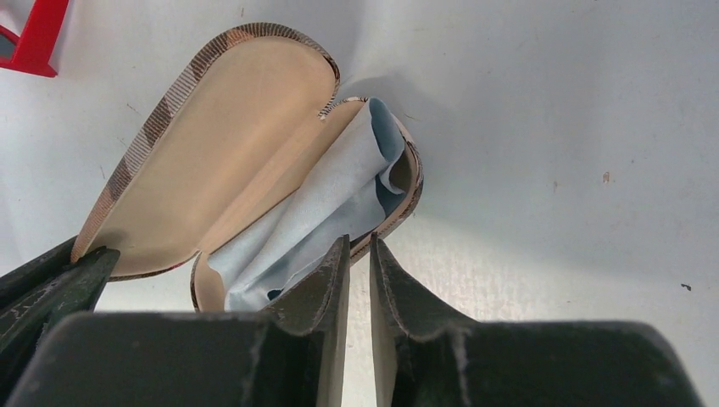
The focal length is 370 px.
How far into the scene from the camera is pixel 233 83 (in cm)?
12.2

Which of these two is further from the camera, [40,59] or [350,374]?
[40,59]

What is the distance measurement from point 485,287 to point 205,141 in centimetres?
13.0

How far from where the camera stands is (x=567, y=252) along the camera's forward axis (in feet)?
0.456

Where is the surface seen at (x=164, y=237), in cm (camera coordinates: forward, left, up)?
(19.1, 10.4, -1.8)

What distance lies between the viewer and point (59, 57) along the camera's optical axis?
26.5 cm

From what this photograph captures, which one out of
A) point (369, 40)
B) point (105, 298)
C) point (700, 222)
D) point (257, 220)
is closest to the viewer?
point (700, 222)

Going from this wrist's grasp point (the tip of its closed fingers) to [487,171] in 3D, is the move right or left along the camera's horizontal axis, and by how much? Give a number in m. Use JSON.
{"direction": "right", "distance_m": 0.052}

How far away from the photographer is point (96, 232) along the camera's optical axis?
0.519 feet

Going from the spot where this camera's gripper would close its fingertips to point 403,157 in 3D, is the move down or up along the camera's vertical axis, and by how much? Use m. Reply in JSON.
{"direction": "up", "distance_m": 0.036}

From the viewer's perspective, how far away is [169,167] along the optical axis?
0.145m

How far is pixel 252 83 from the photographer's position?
4.98 inches

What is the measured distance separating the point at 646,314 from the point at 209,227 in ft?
0.656

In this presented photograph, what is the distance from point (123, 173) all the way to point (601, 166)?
17.6 centimetres

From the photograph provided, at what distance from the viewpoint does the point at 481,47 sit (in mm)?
138

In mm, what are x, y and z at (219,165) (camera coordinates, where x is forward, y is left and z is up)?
(160, 63, 17)

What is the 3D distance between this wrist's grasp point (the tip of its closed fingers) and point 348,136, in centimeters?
4.6

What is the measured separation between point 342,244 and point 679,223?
0.115 meters

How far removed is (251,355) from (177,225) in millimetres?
177

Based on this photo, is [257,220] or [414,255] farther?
[257,220]

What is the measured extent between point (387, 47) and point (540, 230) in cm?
9.7

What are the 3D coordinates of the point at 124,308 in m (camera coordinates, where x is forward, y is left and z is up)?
(0.300, 0.198, -0.087)

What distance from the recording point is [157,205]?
0.165 metres

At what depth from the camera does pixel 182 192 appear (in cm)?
16.5

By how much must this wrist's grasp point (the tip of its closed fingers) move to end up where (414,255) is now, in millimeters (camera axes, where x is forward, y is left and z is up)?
(20, -25, -7)

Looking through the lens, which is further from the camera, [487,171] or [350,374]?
[350,374]

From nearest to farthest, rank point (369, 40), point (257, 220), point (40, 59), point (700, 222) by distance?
point (700, 222) < point (369, 40) < point (257, 220) < point (40, 59)
